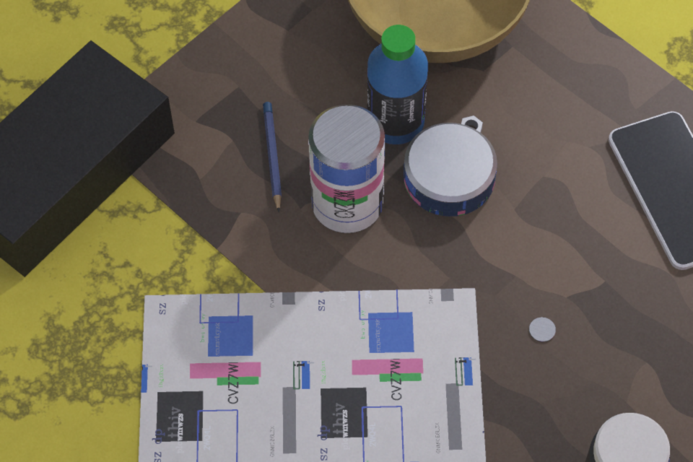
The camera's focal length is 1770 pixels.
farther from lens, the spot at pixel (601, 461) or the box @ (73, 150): box @ (73, 150)
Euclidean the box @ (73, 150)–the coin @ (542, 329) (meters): 0.45
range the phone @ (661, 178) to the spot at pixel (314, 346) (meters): 0.36
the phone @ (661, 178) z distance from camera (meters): 1.64
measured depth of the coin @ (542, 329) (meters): 1.57
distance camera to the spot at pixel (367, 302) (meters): 1.59
